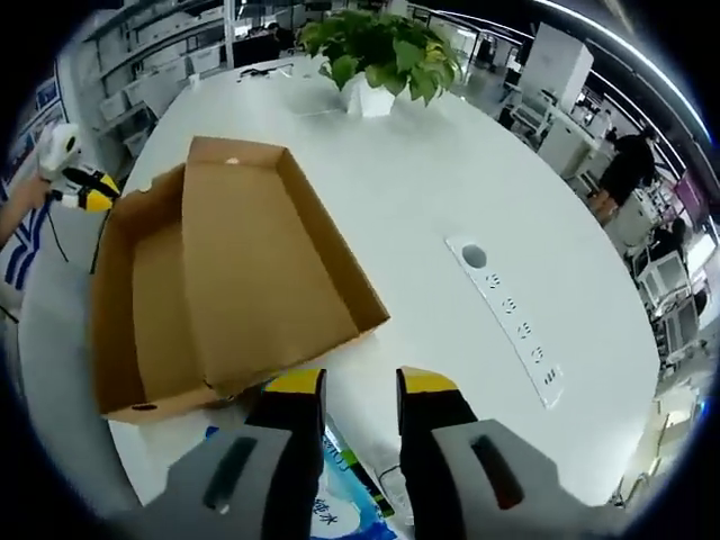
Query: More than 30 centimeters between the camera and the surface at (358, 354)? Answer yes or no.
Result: No.
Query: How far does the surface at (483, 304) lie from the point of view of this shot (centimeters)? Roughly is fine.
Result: 27
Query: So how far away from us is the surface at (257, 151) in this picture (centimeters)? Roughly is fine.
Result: 30
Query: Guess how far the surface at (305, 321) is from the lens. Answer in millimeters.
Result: 208
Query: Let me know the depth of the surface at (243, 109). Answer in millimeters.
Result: 522
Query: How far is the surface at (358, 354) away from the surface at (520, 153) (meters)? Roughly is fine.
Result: 0.72
